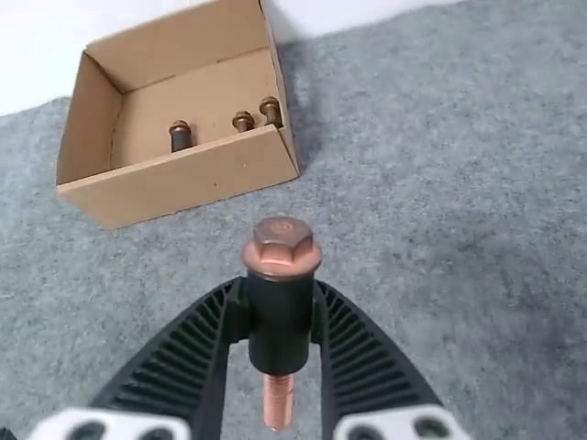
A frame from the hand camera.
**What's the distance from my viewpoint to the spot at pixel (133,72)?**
44.6 cm

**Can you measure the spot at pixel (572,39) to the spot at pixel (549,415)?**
30.8 cm

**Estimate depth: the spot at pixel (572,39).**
35.6 cm

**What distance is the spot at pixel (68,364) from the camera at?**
32.3 cm

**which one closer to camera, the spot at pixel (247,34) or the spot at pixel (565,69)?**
the spot at pixel (565,69)

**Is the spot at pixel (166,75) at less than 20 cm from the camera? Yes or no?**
no

